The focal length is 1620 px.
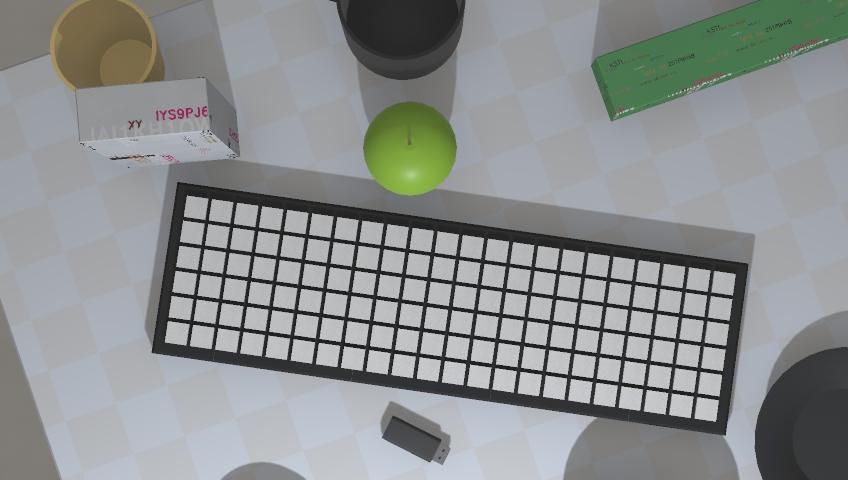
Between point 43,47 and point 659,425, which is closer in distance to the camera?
point 659,425

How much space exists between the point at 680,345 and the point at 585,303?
77 millimetres

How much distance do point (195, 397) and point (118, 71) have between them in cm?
25.5

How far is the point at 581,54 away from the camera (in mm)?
1238

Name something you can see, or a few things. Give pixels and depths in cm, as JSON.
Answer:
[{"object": "box", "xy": [158, 122], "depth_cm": 106.3}, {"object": "keyboard", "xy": [450, 308], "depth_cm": 121.5}]

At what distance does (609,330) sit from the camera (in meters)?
1.214

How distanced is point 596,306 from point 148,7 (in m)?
0.966

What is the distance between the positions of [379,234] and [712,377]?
270 millimetres

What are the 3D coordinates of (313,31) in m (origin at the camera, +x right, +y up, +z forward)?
(-0.084, 0.159, 1.240)

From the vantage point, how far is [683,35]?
1.199 meters

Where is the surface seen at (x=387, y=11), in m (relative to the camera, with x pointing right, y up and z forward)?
(-0.028, 0.174, 1.236)

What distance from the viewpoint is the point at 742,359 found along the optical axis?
122.6 cm

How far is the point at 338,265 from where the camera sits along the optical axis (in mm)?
1217

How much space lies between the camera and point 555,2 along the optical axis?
124.0 cm

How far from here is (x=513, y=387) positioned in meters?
1.209

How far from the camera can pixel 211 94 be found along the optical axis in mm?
1089

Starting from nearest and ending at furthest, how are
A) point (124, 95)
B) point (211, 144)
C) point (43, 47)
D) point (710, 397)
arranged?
1. point (124, 95)
2. point (211, 144)
3. point (710, 397)
4. point (43, 47)

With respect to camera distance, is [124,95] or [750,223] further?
[750,223]
